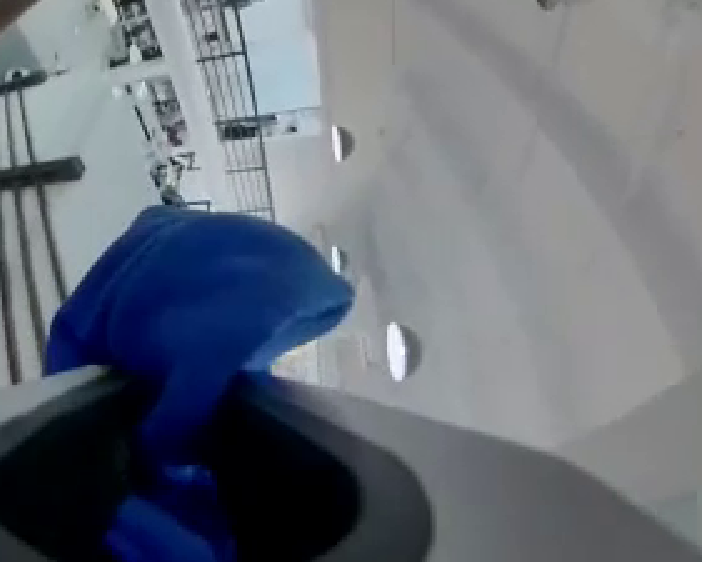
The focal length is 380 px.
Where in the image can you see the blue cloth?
(193, 298)

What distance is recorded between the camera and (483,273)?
163.83 inches

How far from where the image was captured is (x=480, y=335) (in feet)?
14.08

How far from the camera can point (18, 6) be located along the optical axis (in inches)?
13.76

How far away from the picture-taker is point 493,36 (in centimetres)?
310.7

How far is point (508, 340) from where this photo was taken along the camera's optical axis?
3897 mm

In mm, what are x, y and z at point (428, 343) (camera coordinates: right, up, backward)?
(997, -798, -5291)

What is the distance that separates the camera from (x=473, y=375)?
4.45 metres

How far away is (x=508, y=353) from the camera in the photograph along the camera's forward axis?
3.90m

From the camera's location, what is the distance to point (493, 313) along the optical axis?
13.364ft

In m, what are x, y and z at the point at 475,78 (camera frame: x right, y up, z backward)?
(1.333, 1.834, -3.538)
